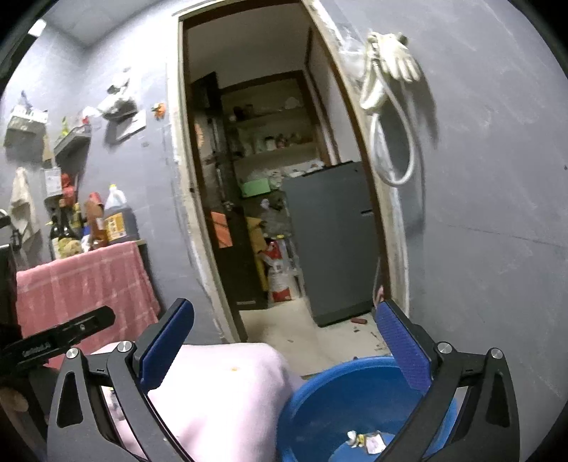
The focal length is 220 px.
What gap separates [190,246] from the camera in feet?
2.478

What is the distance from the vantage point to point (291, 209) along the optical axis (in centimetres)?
108.2

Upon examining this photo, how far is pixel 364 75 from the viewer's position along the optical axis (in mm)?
551

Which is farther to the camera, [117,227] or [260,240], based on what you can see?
[260,240]

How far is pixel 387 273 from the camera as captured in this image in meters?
0.817

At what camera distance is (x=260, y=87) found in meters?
1.843

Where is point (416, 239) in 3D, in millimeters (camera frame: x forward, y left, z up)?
(712, -508, -8)

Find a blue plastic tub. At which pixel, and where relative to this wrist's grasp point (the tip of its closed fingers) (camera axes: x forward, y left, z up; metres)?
(340, 401), offset (0.200, -0.115, -0.288)

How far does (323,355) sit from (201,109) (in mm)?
1898

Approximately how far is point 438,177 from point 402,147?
0.191 meters

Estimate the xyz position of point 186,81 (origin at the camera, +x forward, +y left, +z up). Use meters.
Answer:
(0.747, 0.440, 0.719)

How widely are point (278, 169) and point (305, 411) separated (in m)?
1.917

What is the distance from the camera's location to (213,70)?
1499 millimetres

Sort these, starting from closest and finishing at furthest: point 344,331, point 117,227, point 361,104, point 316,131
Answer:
point 361,104 → point 117,227 → point 344,331 → point 316,131

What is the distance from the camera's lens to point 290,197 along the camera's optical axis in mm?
1075

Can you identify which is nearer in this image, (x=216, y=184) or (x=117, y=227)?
(x=117, y=227)

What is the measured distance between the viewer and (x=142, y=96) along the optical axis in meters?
0.667

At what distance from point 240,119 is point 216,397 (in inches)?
85.67
